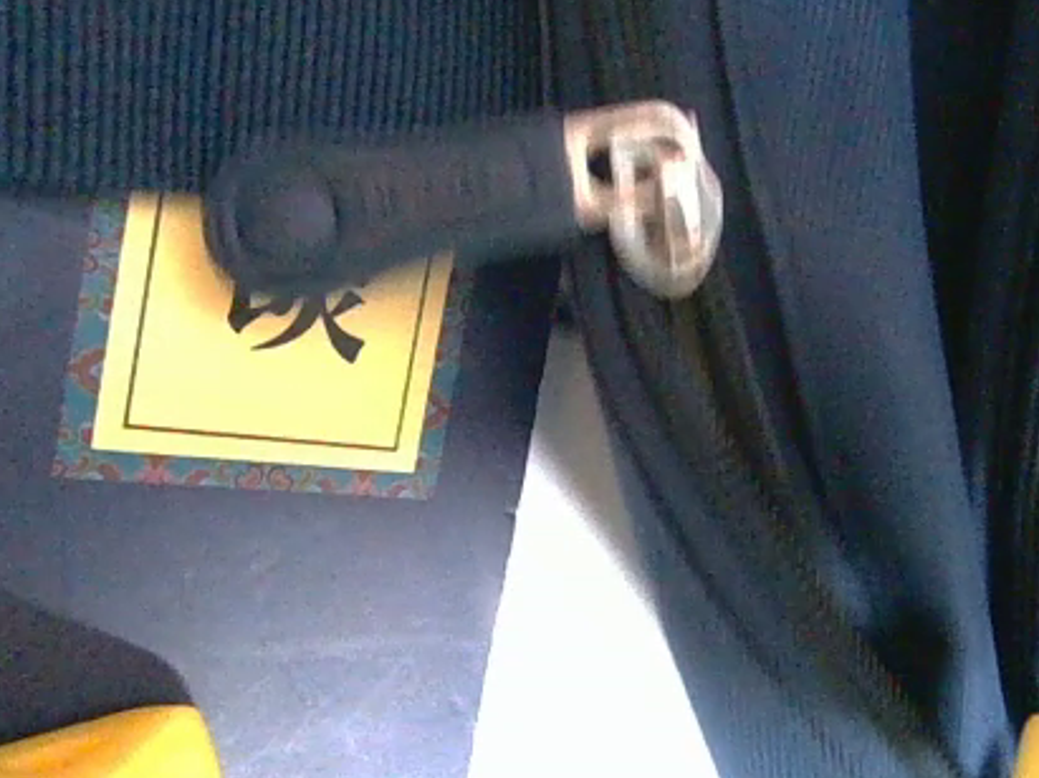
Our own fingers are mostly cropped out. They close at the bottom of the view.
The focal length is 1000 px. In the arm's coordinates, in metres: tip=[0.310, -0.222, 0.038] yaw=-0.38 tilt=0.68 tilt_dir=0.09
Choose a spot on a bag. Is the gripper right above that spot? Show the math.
Bag: pixel (1012, 420)
Where the gripper would land: (483, 663)
Error right in the image ≈ 0.041 m
Error up in the image ≈ 0.029 m
Image right, in the arm's axes = (cos(yaw), sin(yaw)) = (cos(-0.38), sin(-0.38)) = (0.929, -0.371)
Image up, in the arm's axes = (-sin(yaw), cos(yaw)) = (0.371, 0.929)
Move = error right × image right + error up × image up = 0.041 × (0.929, -0.371) + 0.029 × (0.371, 0.929) = (0.049, 0.012) m
Target = tip + move = (0.310, -0.222) + (0.049, 0.012) = (0.359, -0.210) m
Distance to move = √(0.049² + 0.012²) = 0.050 m
Lined up (within 0.02 m)? 0.050 ≥ 0.02, so no
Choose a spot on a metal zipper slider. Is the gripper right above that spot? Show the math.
Metal zipper slider: pixel (309, 213)
Where the gripper would land: (483, 663)
Error right in the image ≈ -0.021 m
Error up in the image ≈ 0.051 m
Image right, in the arm's axes = (cos(yaw), sin(yaw)) = (cos(-0.38), sin(-0.38)) = (0.929, -0.371)
Image up, in the arm's axes = (-sin(yaw), cos(yaw)) = (0.371, 0.929)
Move = error right × image right + error up × image up = -0.021 × (0.929, -0.371) + 0.051 × (0.371, 0.929) = (-0.001, 0.055) m
Target = tip + move = (0.310, -0.222) + (-0.001, 0.055) = (0.309, -0.167) m
Distance to move = √((-0.001)² + 0.055²) = 0.055 m
Lined up (within 0.02 m)? 0.055 ≥ 0.02, so no
